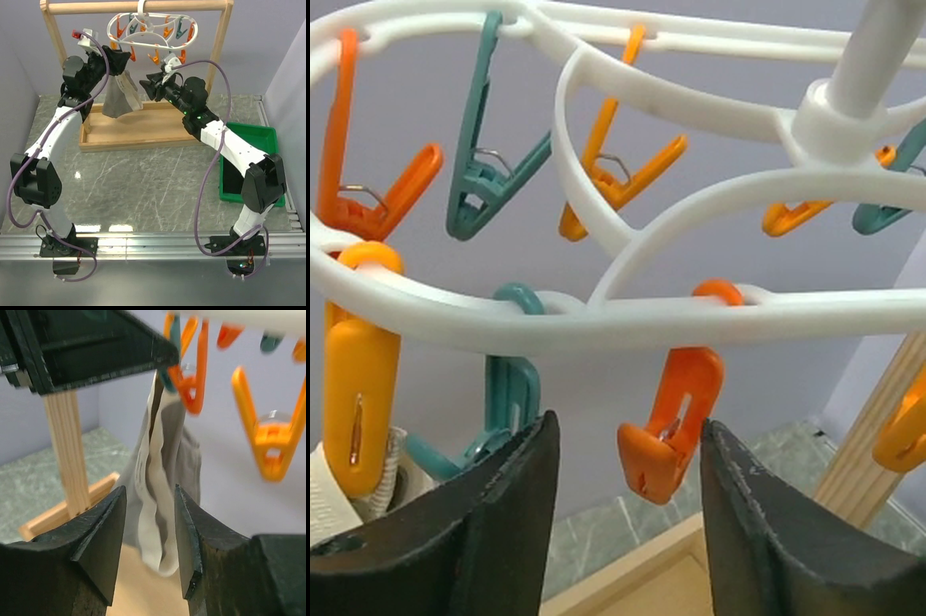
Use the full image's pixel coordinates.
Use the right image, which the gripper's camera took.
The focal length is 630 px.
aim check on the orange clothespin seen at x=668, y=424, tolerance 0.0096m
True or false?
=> false
